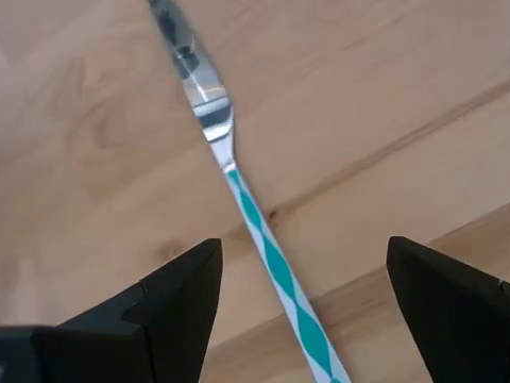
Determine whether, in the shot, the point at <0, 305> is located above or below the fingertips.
The point at <0, 305> appears below the fingertips in the shot.

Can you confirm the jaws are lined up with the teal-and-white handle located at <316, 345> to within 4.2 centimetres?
No

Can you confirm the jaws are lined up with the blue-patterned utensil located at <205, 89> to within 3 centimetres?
No

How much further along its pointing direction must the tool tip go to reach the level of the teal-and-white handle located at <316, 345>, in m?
Around 0.040 metres to go.

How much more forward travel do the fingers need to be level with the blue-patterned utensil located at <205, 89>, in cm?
Still 8.7 centimetres.

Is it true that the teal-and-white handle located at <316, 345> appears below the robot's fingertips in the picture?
Yes.

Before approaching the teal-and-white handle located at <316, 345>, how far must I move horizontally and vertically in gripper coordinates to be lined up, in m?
It's 0.013 metres right and 0.074 metres down.

